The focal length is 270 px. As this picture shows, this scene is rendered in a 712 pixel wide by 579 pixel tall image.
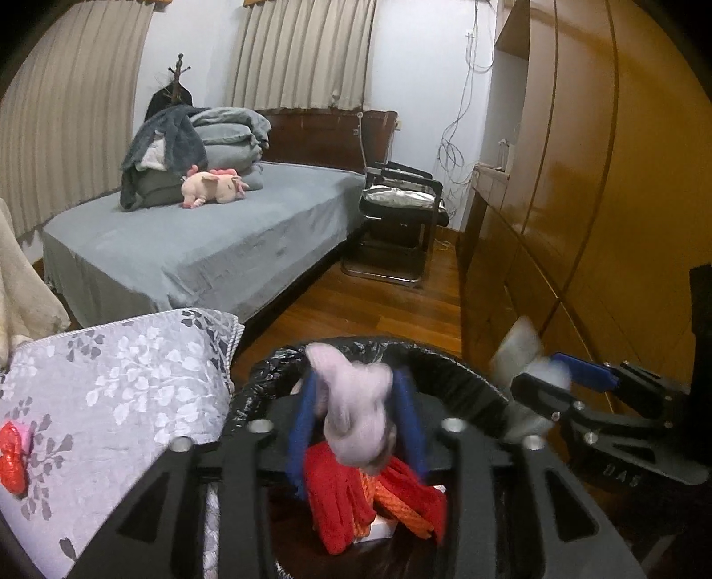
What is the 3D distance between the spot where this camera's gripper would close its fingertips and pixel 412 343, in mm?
235

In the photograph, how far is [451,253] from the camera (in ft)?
6.995

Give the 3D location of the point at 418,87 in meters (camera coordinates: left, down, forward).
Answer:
(-0.519, -1.776, 1.669)

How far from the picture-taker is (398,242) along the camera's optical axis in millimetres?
2009

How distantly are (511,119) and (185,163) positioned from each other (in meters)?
2.136

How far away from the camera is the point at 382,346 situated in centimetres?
34.0

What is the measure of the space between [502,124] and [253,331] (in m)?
2.175

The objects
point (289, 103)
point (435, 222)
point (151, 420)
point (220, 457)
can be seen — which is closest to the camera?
point (220, 457)

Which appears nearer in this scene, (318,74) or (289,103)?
(318,74)

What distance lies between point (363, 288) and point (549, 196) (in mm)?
1056

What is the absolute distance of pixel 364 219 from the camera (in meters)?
1.881

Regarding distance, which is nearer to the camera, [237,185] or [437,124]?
[237,185]

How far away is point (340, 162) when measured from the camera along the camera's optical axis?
2.096 meters

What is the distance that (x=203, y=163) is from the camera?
1033mm

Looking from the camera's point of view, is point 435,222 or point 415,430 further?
point 435,222

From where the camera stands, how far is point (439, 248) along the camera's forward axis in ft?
7.021

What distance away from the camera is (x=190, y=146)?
0.977 m

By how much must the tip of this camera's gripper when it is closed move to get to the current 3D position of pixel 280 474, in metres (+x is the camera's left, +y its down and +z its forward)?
(0.021, 0.013, -0.067)

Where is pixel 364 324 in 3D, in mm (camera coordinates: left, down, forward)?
(-38, 94, 1214)

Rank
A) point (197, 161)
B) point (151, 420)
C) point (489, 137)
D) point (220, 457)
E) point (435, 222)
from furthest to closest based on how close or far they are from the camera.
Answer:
point (489, 137), point (435, 222), point (197, 161), point (151, 420), point (220, 457)

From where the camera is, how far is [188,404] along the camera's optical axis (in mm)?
239

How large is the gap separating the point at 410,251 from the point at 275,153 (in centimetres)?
157.3

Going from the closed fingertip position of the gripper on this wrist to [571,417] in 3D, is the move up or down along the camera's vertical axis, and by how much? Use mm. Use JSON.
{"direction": "down", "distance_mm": 21}

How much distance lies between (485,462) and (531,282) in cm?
67.8

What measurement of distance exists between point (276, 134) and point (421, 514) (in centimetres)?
273.5

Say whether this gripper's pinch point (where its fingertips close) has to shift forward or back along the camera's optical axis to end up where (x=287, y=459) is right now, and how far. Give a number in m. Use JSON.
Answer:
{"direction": "back", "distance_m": 0.062}

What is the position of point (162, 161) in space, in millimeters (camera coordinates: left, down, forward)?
(918, -679, 921)
